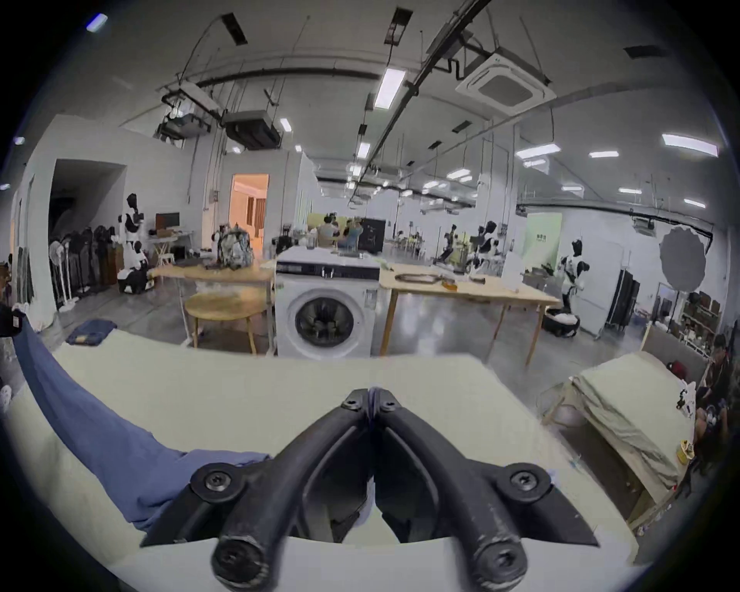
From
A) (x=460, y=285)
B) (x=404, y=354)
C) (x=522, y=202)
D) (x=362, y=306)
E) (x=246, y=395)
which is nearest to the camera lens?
(x=246, y=395)

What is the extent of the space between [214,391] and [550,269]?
398.5 cm

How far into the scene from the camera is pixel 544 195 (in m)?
7.052

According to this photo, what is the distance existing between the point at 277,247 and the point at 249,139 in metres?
4.050

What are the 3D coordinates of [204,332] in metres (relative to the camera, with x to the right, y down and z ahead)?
(-1.561, 0.343, 1.674)

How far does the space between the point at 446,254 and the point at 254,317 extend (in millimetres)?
5500

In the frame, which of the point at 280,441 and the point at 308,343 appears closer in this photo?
the point at 280,441

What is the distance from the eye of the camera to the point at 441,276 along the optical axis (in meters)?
1.553

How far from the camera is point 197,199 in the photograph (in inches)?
160.55

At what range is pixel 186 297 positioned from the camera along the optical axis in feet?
7.728

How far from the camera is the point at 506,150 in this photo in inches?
186.81

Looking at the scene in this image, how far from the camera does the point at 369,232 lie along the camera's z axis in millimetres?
7511

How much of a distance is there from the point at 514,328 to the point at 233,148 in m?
7.708

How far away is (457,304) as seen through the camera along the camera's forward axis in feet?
11.957

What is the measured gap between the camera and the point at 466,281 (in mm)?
1611

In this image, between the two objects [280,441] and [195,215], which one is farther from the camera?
[195,215]

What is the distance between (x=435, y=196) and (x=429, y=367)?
8.004 meters

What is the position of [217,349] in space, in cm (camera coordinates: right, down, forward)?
(-125.0, 44.0, 148.3)

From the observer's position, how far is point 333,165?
7.675 m

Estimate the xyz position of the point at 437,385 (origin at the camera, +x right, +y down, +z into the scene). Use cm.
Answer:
(22.8, 30.4, 68.3)

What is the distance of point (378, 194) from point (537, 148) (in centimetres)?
545.1

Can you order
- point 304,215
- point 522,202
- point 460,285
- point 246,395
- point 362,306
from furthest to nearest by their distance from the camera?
1. point 522,202
2. point 304,215
3. point 460,285
4. point 362,306
5. point 246,395

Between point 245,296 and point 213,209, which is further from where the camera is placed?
point 213,209
